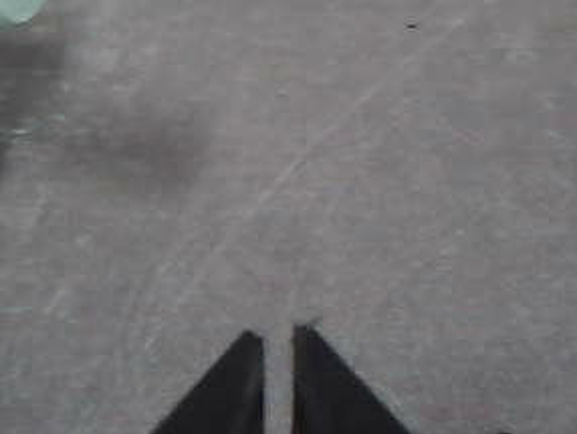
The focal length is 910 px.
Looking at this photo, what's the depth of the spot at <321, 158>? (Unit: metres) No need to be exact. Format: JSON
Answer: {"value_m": 0.36}
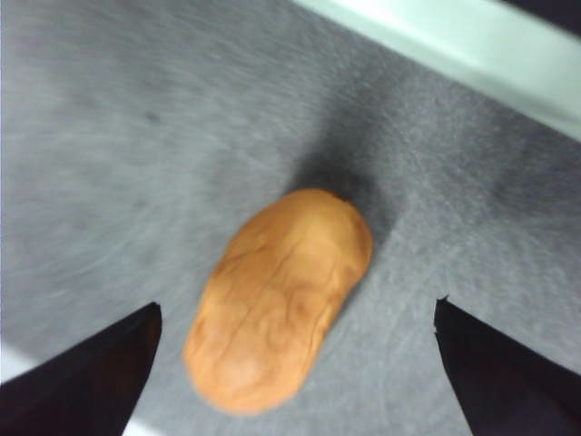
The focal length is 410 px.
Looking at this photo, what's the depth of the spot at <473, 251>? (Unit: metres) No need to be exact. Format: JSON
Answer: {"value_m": 0.17}
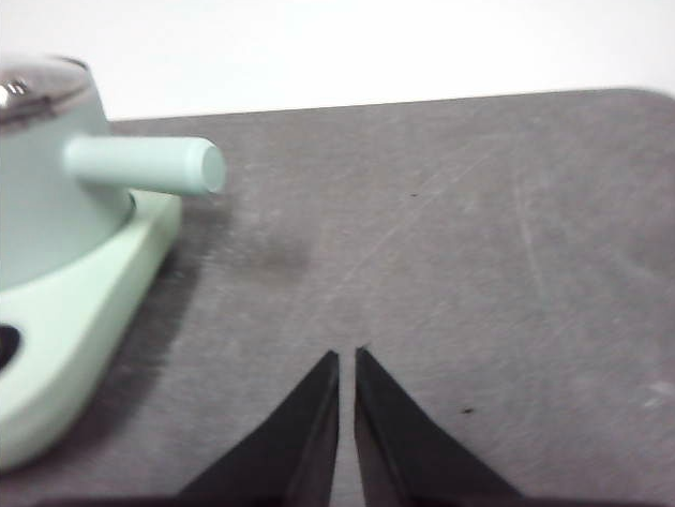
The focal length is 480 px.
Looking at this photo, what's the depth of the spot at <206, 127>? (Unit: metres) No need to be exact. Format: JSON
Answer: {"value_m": 0.66}
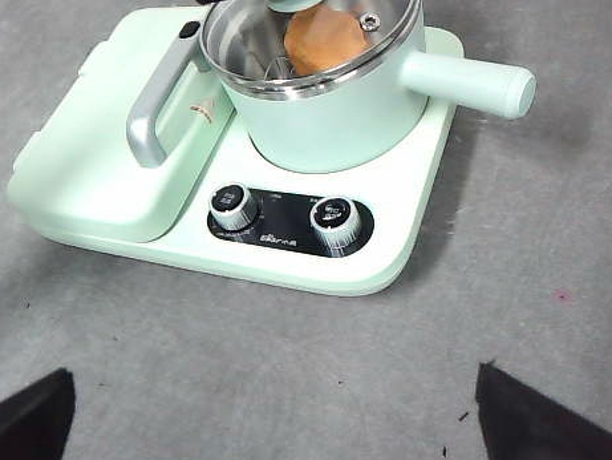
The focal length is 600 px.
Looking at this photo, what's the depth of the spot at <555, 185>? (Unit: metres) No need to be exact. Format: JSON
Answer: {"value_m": 0.47}
